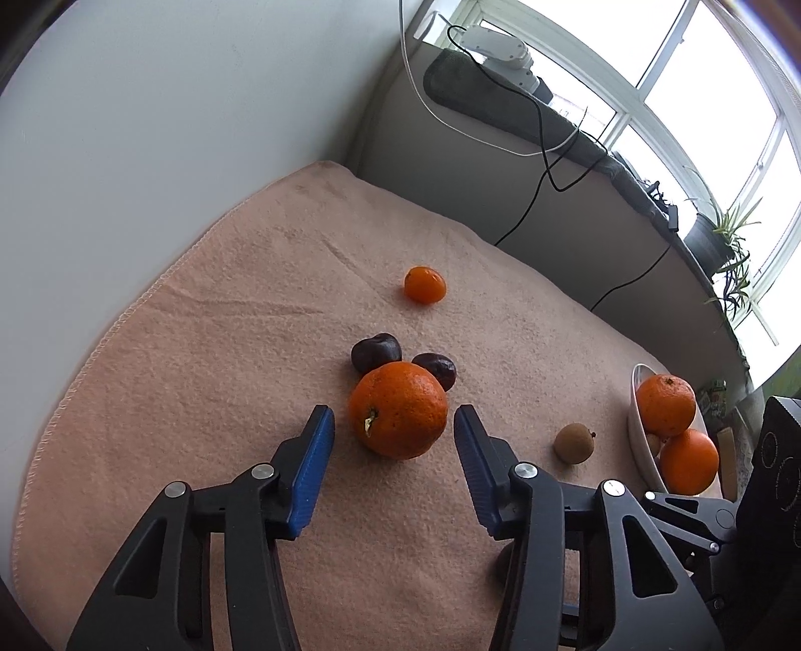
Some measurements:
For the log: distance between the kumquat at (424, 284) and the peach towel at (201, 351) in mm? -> 139 millimetres
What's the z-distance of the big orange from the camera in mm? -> 113 millimetres
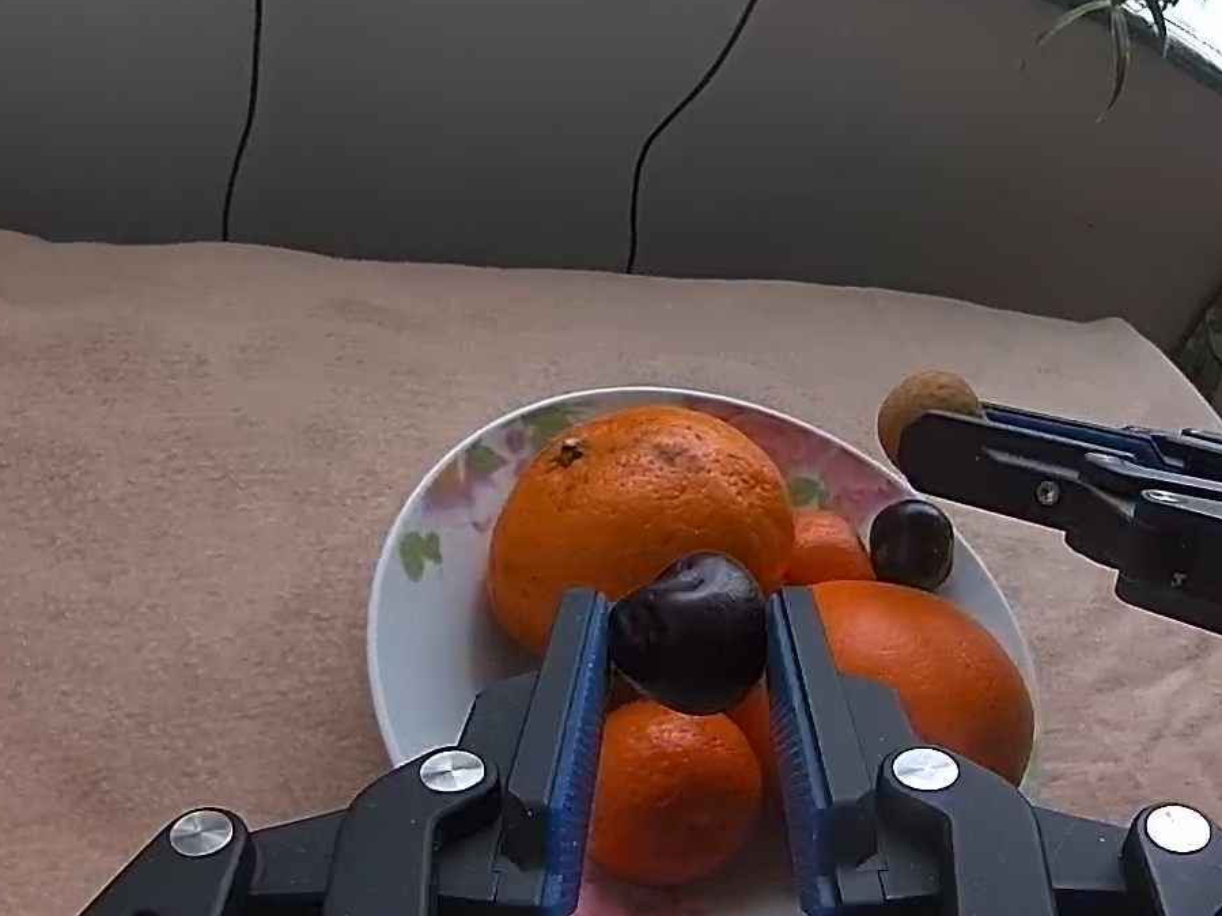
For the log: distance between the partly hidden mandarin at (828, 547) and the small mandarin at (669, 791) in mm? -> 92 millimetres
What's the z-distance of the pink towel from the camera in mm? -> 208 millimetres
